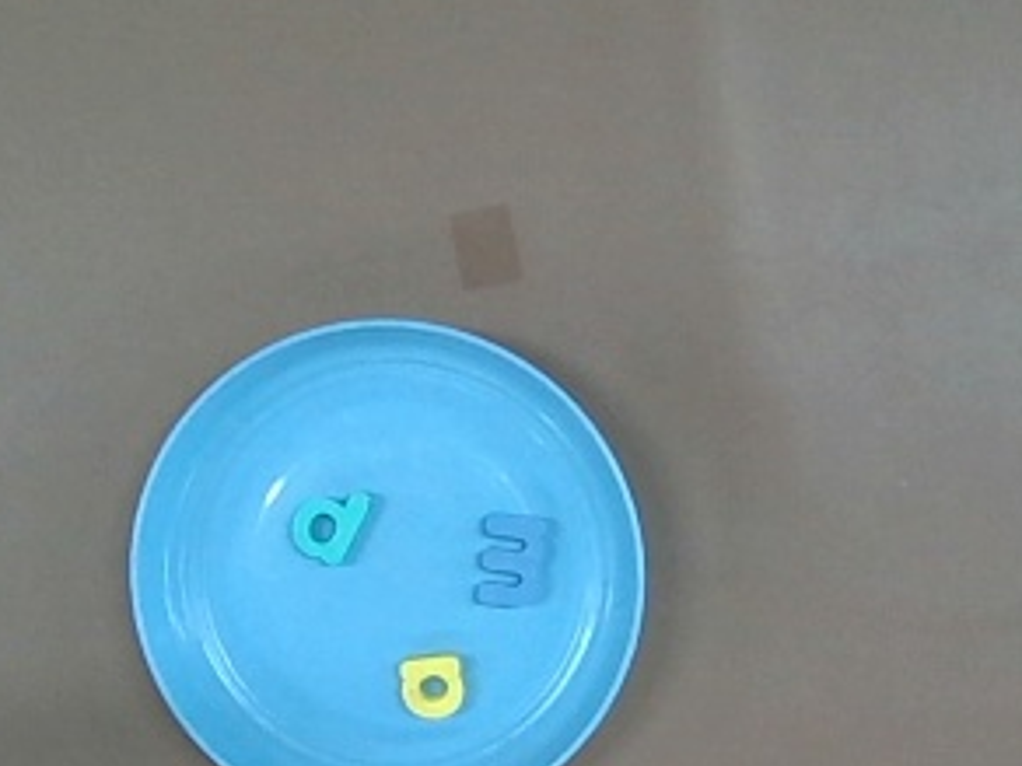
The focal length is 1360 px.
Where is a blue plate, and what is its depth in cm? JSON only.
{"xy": [383, 536], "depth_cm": 54.1}
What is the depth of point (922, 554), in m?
0.548
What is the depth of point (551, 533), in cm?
54.0
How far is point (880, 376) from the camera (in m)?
0.540
